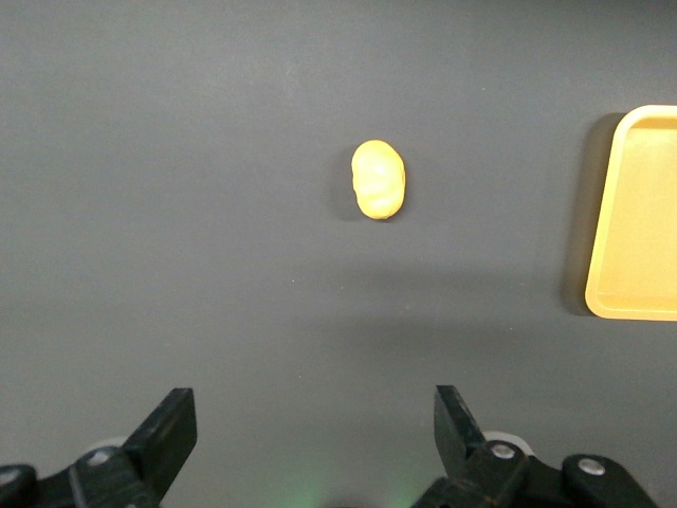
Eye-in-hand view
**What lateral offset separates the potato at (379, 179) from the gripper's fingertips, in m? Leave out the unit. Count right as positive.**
0.053

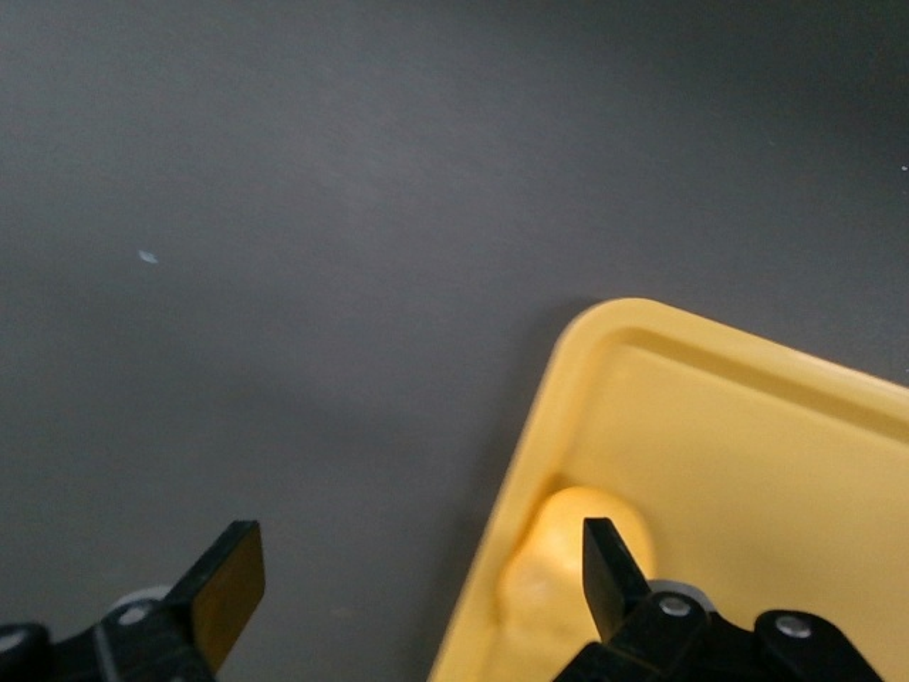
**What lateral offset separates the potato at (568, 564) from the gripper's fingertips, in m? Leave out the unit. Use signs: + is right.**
0.062

